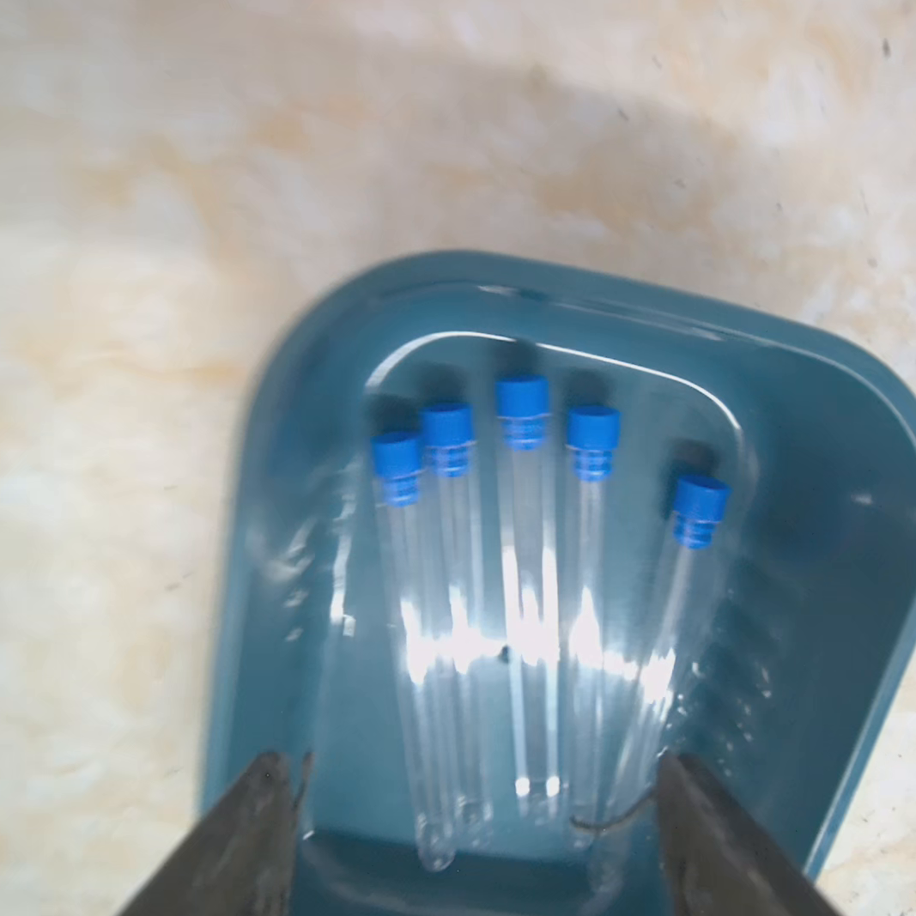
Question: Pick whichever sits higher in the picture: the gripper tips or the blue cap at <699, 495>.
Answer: The blue cap at <699, 495>.

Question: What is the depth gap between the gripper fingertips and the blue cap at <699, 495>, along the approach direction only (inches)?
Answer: 3.6 in.

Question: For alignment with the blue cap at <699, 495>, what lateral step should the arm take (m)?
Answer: 0.075 m right.

